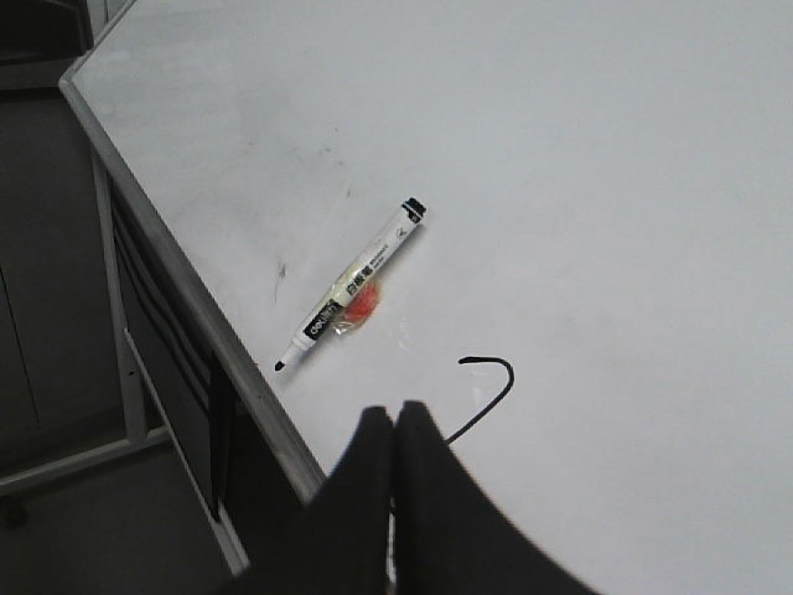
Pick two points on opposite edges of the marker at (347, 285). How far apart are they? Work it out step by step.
Actual size ≈ 13.5 cm
Edges: (275, 370), (419, 203)
Apparent size = √((419 − 275)² + (370 − 203)²) = 221 px
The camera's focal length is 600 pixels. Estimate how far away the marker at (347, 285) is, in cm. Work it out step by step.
Distance from the camera = focal length × actual size ÷ apparent size = 600 × 13.5 ÷ 221 = 36.7 cm
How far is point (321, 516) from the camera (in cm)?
7.5
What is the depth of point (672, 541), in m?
0.25
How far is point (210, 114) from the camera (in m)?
0.56
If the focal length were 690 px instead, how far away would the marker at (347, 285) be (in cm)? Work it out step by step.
Distance from the camera = focal length × actual size ÷ apparent size = 690 × 13.5 ÷ 221 = 42.1 cm
